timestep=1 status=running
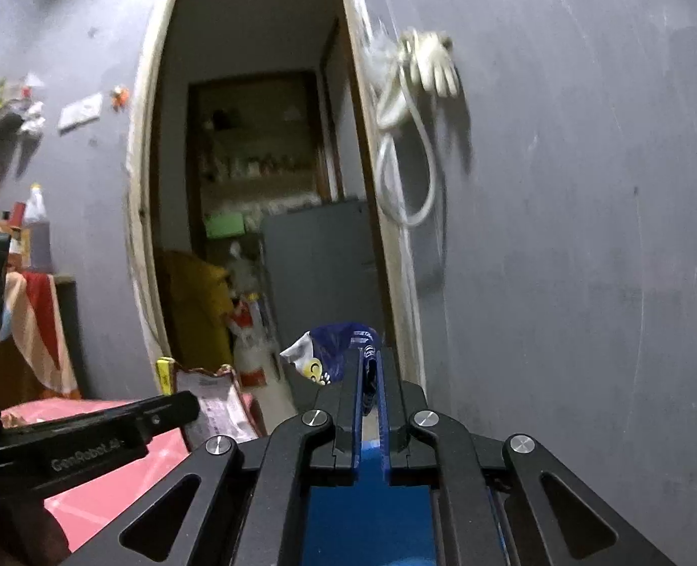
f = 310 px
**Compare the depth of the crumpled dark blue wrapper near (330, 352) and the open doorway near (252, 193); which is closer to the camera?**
crumpled dark blue wrapper

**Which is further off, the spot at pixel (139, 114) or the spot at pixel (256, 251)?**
spot at pixel (256, 251)

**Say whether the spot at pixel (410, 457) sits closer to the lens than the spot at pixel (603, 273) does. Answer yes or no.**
Yes

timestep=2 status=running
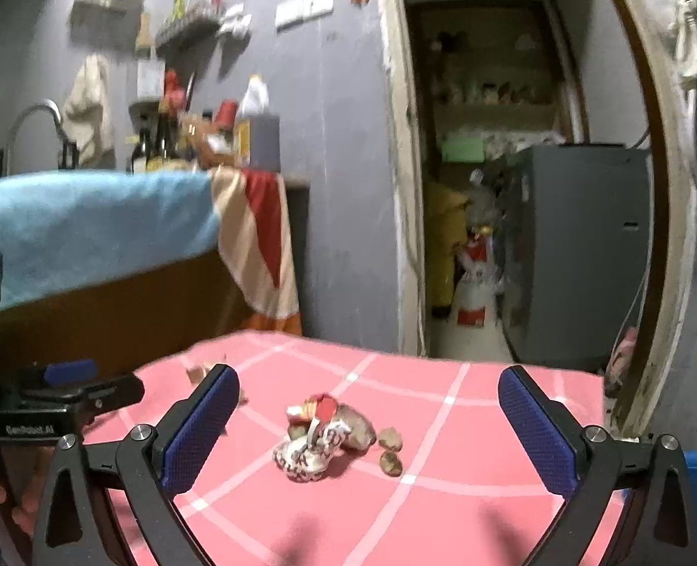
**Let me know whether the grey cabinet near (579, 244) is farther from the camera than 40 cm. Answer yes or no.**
Yes

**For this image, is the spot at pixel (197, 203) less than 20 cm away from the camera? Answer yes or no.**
No

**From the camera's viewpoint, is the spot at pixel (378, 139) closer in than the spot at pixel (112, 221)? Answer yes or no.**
No

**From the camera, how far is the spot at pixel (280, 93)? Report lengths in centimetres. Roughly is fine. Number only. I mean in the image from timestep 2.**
67

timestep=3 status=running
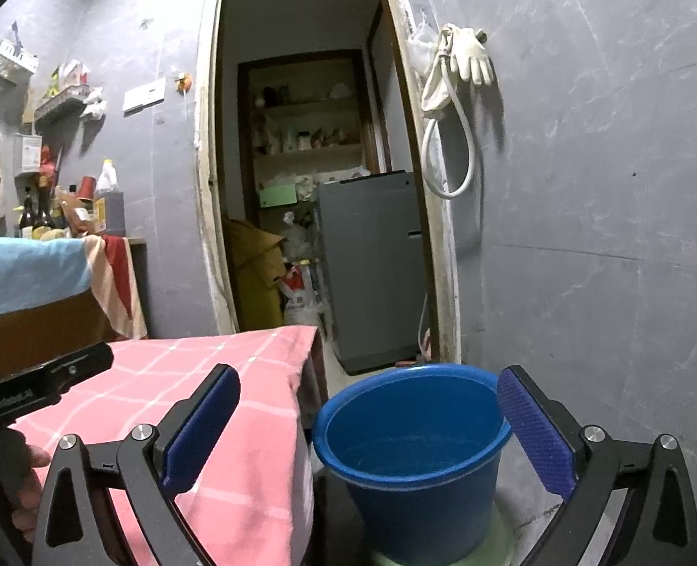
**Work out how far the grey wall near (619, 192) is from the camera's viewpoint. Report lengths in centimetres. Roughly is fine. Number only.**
36

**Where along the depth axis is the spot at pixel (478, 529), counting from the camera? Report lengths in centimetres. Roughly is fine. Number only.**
32

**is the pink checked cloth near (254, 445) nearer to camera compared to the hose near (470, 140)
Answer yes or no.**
Yes

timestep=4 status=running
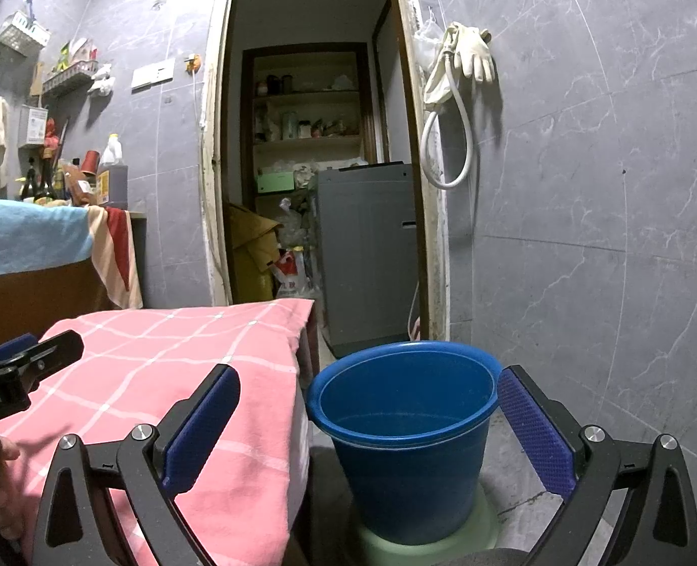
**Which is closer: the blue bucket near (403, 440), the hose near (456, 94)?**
blue bucket

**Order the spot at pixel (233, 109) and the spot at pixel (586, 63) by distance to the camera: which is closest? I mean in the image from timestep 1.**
spot at pixel (586, 63)

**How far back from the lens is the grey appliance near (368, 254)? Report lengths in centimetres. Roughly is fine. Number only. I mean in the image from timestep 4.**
132

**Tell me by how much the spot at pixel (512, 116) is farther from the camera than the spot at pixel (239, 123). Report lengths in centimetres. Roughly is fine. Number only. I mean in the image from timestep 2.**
92

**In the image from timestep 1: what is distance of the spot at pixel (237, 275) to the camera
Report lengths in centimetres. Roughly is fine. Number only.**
171

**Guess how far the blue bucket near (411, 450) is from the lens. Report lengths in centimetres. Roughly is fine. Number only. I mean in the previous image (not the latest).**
50

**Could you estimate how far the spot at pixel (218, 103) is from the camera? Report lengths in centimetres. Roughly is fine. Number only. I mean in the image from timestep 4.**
83

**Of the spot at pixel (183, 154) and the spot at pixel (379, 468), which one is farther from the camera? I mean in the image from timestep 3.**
spot at pixel (183, 154)

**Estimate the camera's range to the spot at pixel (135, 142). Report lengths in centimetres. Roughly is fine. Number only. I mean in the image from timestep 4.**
77

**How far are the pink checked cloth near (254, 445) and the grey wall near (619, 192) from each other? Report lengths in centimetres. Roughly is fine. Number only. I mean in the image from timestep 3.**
64

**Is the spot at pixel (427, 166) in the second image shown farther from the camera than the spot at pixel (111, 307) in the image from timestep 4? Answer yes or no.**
Yes

